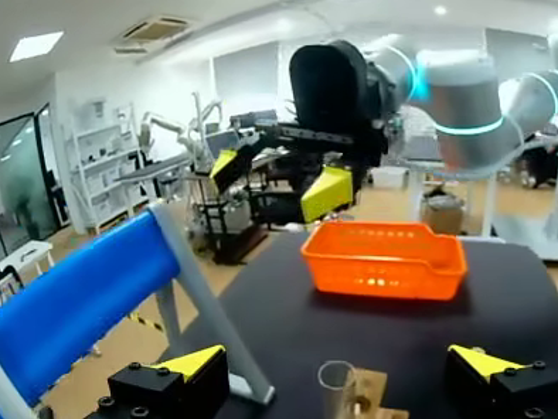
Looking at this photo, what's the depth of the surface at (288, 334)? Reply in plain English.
The camera sees the surface at (288, 334) at a depth of 0.46 m.
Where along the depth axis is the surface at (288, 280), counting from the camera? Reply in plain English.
From the viewpoint of this photo, the surface at (288, 280) is 0.61 m away.
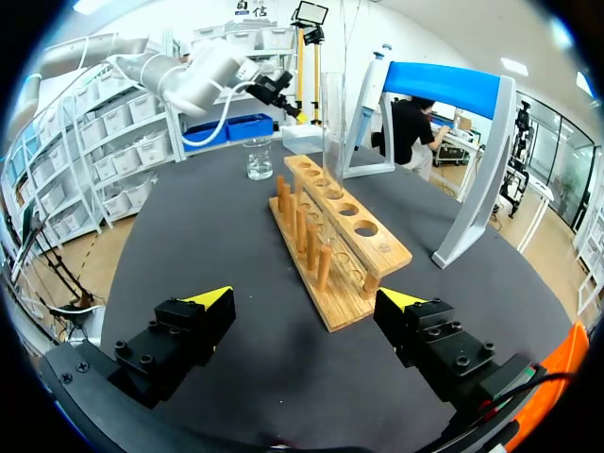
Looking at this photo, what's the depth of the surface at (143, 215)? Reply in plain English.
The camera sees the surface at (143, 215) at a depth of 0.33 m.
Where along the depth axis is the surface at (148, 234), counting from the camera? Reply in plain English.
From the viewpoint of this photo, the surface at (148, 234) is 0.29 m away.
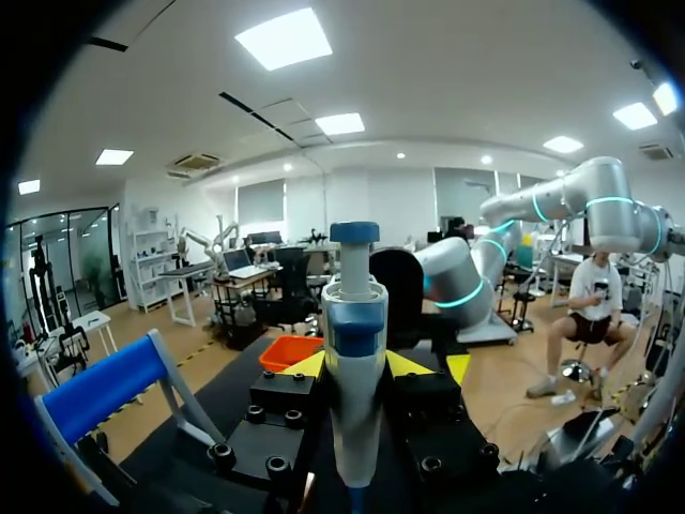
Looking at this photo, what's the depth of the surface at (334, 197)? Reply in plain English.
The camera sees the surface at (334, 197) at a depth of 5.14 m.
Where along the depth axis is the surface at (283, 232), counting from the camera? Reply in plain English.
From the viewpoint of this photo, the surface at (283, 232) is 5.57 m away.
